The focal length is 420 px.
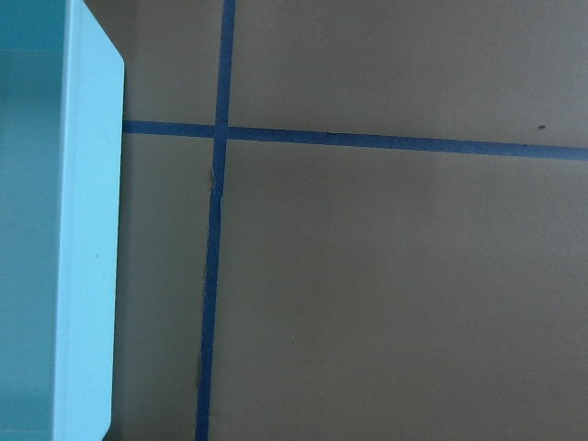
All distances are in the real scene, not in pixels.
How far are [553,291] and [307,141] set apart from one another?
236 mm

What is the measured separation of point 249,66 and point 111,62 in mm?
104

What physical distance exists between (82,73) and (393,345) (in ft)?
0.97

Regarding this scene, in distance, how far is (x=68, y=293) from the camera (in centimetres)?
24.0

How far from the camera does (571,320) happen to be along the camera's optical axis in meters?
0.35

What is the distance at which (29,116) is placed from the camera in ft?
1.11

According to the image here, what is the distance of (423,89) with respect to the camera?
0.35 m

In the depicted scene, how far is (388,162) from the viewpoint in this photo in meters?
0.35

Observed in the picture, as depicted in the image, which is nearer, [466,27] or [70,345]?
[70,345]

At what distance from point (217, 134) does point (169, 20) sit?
0.10 metres

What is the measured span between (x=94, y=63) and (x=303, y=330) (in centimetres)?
24.3

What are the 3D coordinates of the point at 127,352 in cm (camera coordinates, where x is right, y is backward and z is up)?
(-13.5, -34.0, -10.7)

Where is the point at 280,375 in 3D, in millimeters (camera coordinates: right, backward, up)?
(-12, -343, -126)

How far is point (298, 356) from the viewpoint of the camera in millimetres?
343

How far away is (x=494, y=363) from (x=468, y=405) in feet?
0.13

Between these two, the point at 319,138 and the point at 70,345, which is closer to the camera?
the point at 70,345

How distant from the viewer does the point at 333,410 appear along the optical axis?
13.51 inches

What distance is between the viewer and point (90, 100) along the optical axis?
0.27 m

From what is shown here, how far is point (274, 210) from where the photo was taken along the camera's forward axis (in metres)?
0.34

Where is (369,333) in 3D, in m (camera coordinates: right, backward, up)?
(0.061, -0.345, -0.093)
